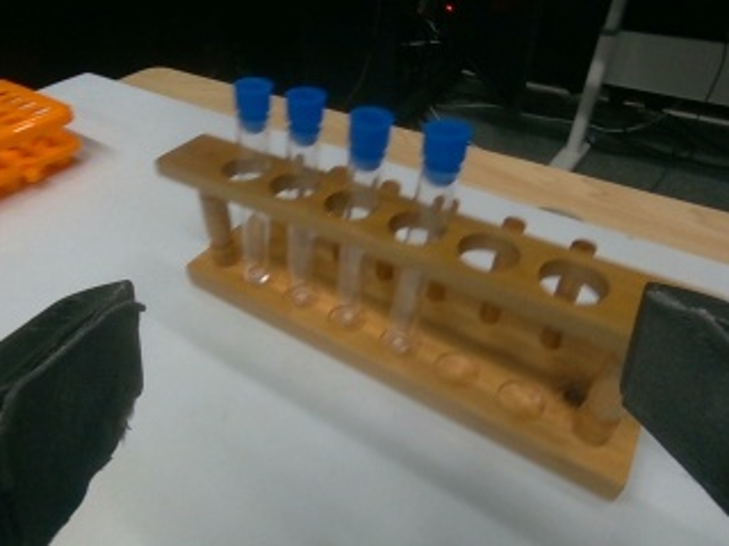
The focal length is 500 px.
Q: what depth is the spot at pixel (292, 465) at
(in mm)
A: Approximately 211 mm.
Q: How far is the spot at pixel (39, 494) from me, looking through this camera (mm)?
A: Approximately 59 mm.
Q: Can you tell me which is farther away, the spot at pixel (153, 412) or the spot at pixel (171, 290)?
A: The spot at pixel (171, 290).
